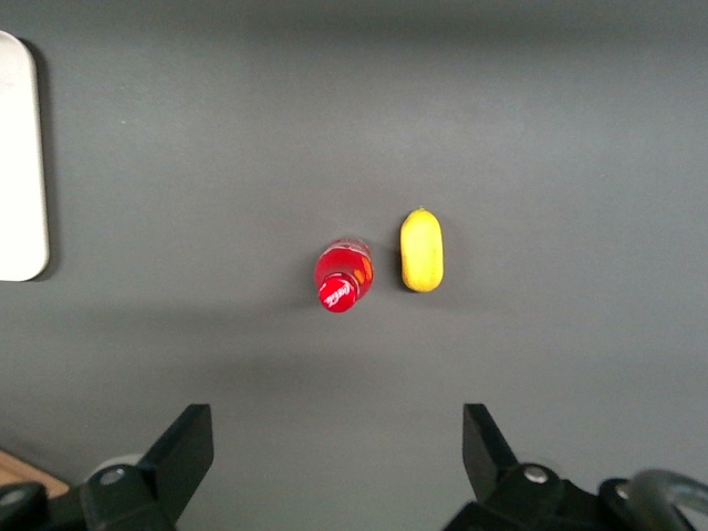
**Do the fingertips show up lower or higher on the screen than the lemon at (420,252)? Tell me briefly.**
The fingertips are lower in the frame.

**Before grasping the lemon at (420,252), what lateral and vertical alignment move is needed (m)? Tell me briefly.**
I'd say 0.071 metres right and 0.030 metres up.

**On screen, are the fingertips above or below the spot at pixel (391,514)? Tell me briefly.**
The fingertips appear above the spot at pixel (391,514) in the picture.

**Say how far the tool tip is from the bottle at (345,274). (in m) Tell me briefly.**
0.169 metres in a straight line.

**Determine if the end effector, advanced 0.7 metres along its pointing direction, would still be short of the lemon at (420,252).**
no

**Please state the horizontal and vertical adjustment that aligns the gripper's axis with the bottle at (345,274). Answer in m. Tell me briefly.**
Shift 0.001 metres left and 0.026 metres up.

